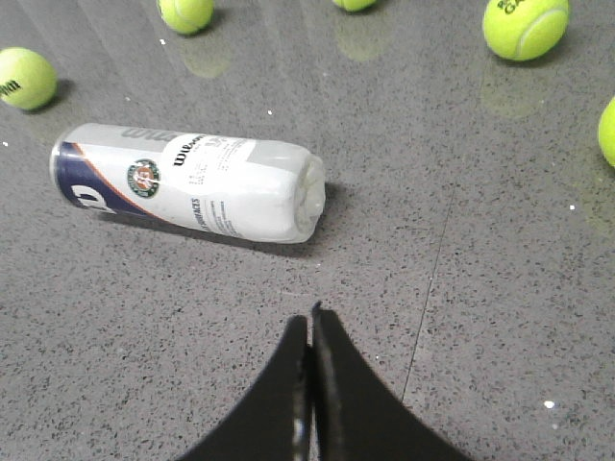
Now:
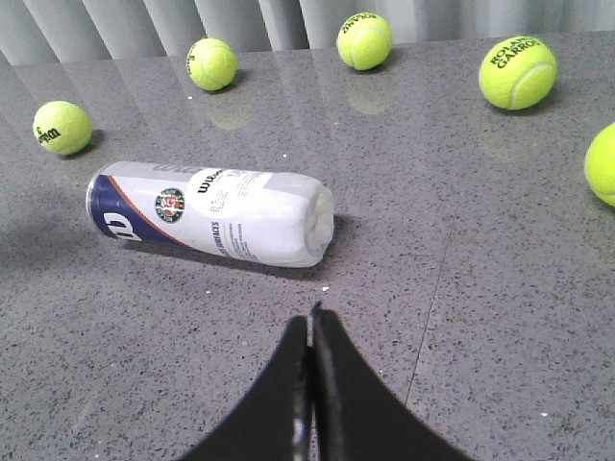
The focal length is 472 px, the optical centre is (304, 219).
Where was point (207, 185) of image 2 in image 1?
[183, 157]
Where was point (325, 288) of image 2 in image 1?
[317, 265]
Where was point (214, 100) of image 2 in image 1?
[190, 45]
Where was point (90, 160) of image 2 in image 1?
[57, 115]
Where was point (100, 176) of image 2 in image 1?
[64, 143]
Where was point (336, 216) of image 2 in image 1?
[328, 184]
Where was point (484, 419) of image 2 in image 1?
[486, 409]
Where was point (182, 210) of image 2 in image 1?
[157, 185]
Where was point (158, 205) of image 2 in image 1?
[130, 178]
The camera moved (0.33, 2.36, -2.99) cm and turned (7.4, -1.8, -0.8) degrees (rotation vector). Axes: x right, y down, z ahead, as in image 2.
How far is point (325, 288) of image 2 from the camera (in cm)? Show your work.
In image 1: (317, 265)
Lens distortion: small
Corrected for the turn = (317, 265) rotated by (-7.4, 1.8, 0.8) degrees = (331, 328)
Parallax in y = 328 − 288 = 40 px
Pixels from centre = 328 − 219 = 109 px
Depth = (focal length × move down − pixels from centre × move ahead) ÷ parallax = (472 × 2.36 − 109 × (-2.99)) ÷ 40 = (1113.92 − (-325.91)) ÷ 40 = 1439.83 ÷ 40 = 36.0 cm
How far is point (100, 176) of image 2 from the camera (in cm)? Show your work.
In image 1: (64, 143)
Lens distortion: small
Corrected for the turn = (64, 143) rotated by (-7.4, 1.8, 0.8) degrees = (86, 202)
Parallax in y = 202 − 176 = 26 px
Pixels from centre = 202 − 219 = -17 px
Depth = (focal length × move down − pixels from centre × move ahead) ÷ parallax = (472 × 2.36 − (-17) × (-2.99)) ÷ 26 = (1113.92 − 50.83) ÷ 26 = 1063.09 ÷ 26 = 40.9 cm
